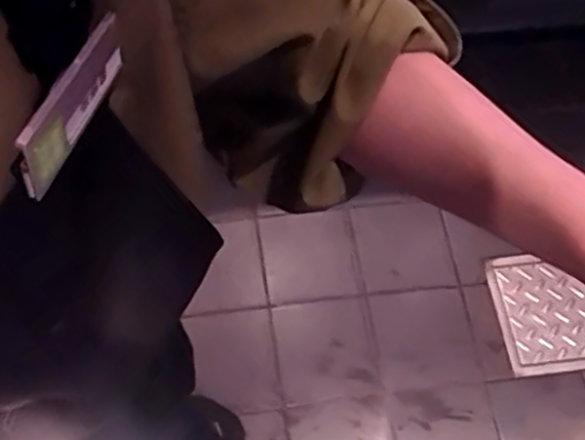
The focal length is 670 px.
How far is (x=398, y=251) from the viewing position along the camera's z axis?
58.29 inches

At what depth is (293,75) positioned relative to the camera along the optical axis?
11.97 inches

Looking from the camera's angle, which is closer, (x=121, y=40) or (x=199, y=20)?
(x=121, y=40)

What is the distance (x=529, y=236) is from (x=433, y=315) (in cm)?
119.4

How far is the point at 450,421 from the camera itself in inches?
48.75

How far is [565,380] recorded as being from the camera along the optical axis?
1310 mm

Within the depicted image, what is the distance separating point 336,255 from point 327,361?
0.22 m

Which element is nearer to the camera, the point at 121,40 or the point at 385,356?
the point at 121,40

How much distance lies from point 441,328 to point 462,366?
87 mm

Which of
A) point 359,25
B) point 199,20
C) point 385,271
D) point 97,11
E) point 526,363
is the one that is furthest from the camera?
point 385,271

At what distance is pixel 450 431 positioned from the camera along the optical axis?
122.9 centimetres

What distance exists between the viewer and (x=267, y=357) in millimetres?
1310

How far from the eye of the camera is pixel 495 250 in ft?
4.70

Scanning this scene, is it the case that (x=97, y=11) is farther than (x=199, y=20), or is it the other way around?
(x=199, y=20)

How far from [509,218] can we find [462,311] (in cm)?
116.2

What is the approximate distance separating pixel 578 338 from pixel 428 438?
372 mm

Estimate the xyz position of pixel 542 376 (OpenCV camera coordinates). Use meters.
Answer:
(0.480, 0.300, 1.316)

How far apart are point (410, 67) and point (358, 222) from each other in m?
1.18

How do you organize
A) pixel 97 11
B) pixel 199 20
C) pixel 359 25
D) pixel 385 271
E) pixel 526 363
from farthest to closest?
pixel 385 271 > pixel 526 363 > pixel 359 25 > pixel 199 20 > pixel 97 11

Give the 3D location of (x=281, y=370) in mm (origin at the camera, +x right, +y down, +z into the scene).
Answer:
(-22, 290, 1298)

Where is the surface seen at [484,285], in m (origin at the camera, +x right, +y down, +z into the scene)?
(0.394, 0.135, 1.406)

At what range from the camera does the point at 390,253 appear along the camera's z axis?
1.49m

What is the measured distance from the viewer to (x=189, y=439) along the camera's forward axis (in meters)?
1.10
